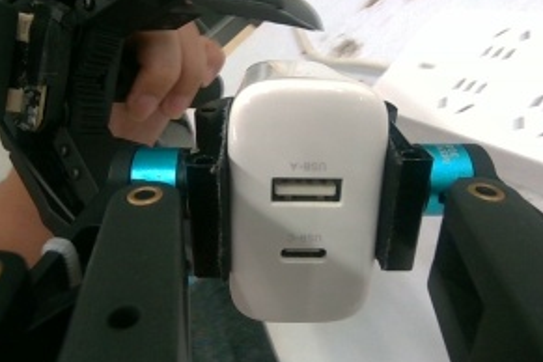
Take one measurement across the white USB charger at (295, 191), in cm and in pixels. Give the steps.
True size ≈ 3.3 cm
Edges: (232, 191), (379, 191)
Size in the image = 379 - 232 = 147 px
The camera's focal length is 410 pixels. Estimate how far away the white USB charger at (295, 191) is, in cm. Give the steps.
Depth = focal length × true size / size in the image = 410 × 3.3 / 147 = 9.2 cm
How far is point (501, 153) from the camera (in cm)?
18.7
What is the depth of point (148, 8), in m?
0.14
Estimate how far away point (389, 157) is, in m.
0.09
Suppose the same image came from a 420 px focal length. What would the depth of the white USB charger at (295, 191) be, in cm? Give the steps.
Depth = focal length × true size / size in the image = 420 × 3.3 / 147 = 9.4 cm
